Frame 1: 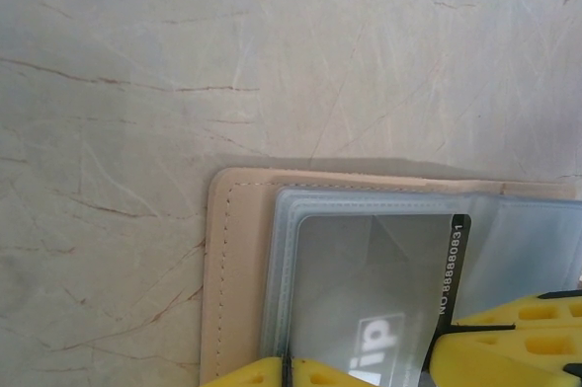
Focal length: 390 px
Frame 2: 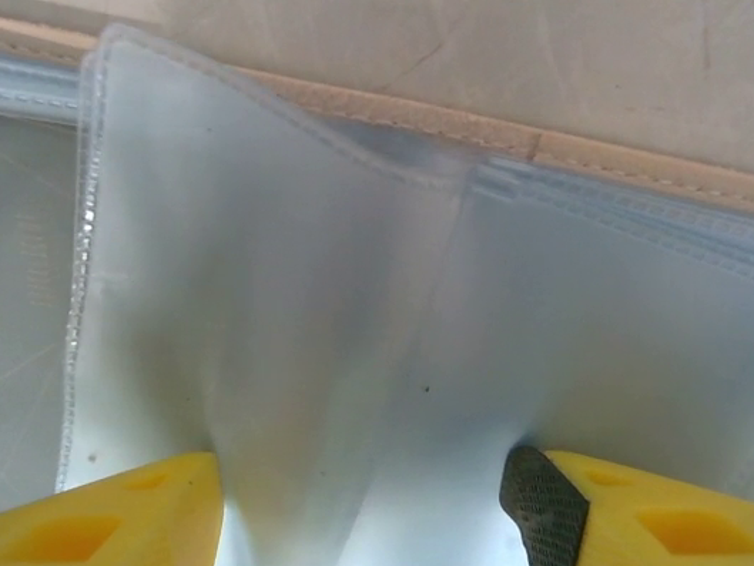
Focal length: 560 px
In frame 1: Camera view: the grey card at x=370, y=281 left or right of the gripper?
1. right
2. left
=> 1. right
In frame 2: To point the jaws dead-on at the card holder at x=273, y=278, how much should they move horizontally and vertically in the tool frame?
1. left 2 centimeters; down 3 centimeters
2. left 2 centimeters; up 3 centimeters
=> 2. left 2 centimeters; up 3 centimeters
